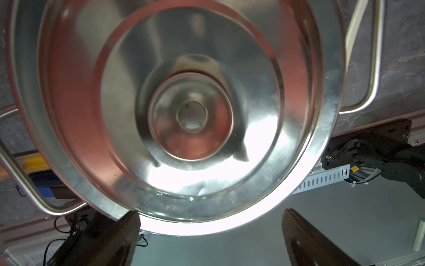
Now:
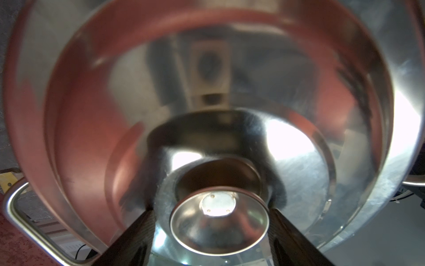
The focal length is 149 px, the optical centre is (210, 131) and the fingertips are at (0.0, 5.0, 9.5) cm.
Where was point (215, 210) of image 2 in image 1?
[191, 124]
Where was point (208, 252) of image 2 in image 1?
[191, 158]
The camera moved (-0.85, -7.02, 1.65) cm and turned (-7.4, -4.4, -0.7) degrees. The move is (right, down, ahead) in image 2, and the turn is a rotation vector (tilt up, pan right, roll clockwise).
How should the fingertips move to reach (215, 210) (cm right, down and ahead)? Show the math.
Same point in image 1: (191, 124)
Lens distortion: small
Corrected for the turn = (191, 124) rotated by (7.4, 4.4, 0.7) degrees = (203, 104)
Shift in y = 104 - 210 = -106 px
Pixels from centre = 104 - 131 = -27 px
Depth = (focal length × move down - pixels from centre × move ahead) / shift = (149 × (-7.02) - (-27) × 1.65) / (-106) = (-1045.98 - (-44.55)) / (-106) = -1001.43 / (-106) = 9.4 cm
Right of the camera ≈ 0.3 cm
Down from the camera ≈ 4.6 cm
Offset = (right, down, depth) - fingertips = (0.3, 4.6, 9.4) - (0.0, 5.0, 9.5) = (0.3, -0.4, -0.1) cm
Would the fingertips close on that exact spot? yes
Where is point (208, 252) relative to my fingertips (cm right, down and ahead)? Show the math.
Same point in image 1: (191, 158)
Lens distortion: small
Corrected for the turn = (191, 158) rotated by (7.4, 4.4, 0.7) degrees = (203, 138)
Shift in y = 138 - 252 = -114 px
Pixels from centre = 138 - 131 = 7 px
Depth = (focal length × move down - pixels from centre × move ahead) / shift = (149 × (-7.02) - 7 × 1.65) / (-114) = (-1045.98 - 11.55) / (-114) = -1057.53 / (-114) = 9.3 cm
Right of the camera ≈ -0.2 cm
Down from the camera ≈ 7.0 cm
Offset = (right, down, depth) - fingertips = (-0.2, 7.0, 9.3) - (0.0, 5.0, 9.5) = (-0.2, 2.0, -0.2) cm
Would the fingertips close on that exact spot? maybe
